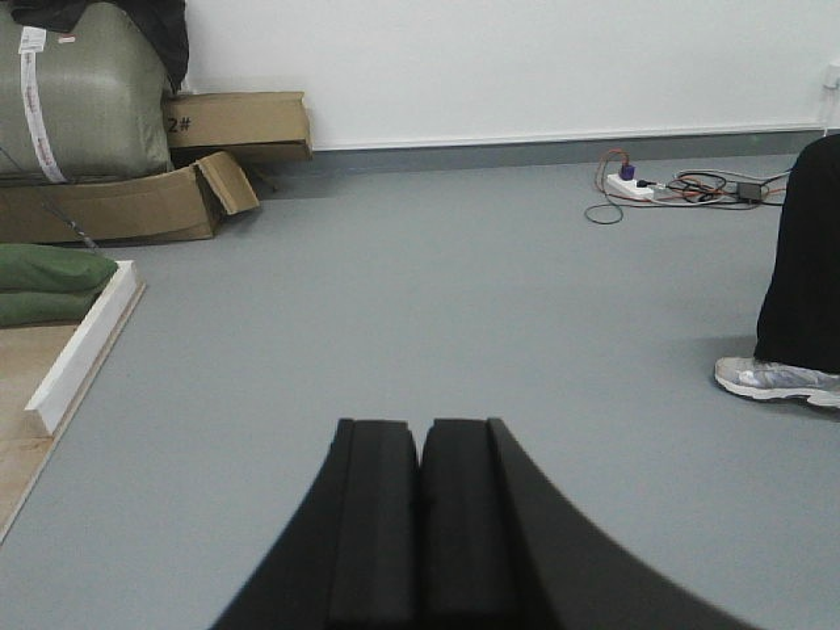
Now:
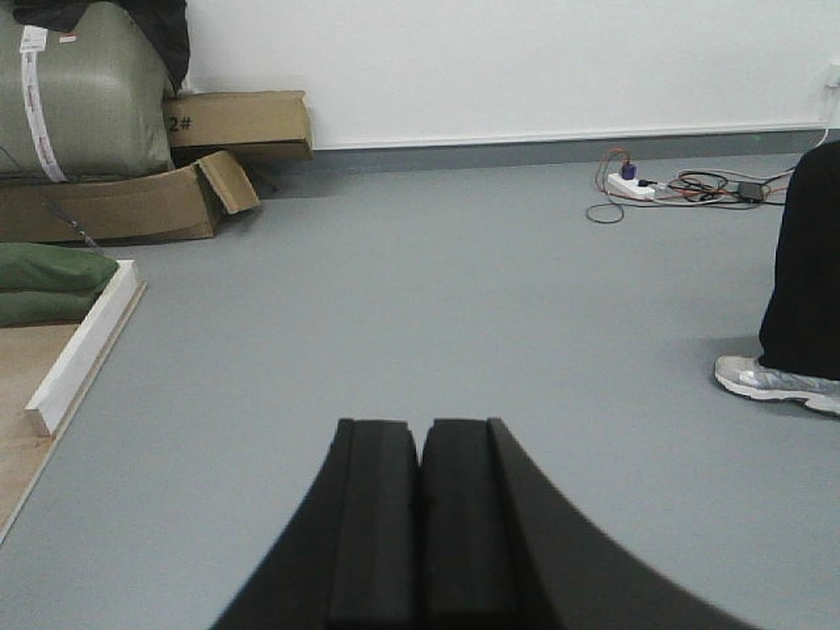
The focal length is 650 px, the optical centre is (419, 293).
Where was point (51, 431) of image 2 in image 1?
[51, 431]
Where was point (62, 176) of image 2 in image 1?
[61, 177]
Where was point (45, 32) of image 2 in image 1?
[44, 32]
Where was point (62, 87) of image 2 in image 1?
[61, 88]
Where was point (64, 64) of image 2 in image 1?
[63, 65]
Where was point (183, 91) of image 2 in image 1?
[182, 91]
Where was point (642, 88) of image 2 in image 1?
[641, 89]
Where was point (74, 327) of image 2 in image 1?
[73, 327]
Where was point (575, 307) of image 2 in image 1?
[574, 308]
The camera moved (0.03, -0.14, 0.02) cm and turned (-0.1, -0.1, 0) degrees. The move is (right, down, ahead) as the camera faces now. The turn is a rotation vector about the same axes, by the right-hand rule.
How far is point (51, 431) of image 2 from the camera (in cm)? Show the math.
In image 1: (51, 431)
Lens distortion: small
Corrected for the turn = (51, 431) rotated by (0.1, 0.1, 0) degrees = (53, 430)
Parallax in x = 53 − 51 = 2 px, too small to triangulate
Depth ≈ 141.2 cm
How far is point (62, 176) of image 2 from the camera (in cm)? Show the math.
In image 1: (61, 177)
Lens distortion: small
Corrected for the turn = (61, 177) rotated by (0.1, 0.1, 0) degrees = (62, 176)
Parallax in x = 62 − 62 = 0 px, too small to triangulate
Depth ≈ 205.0 cm
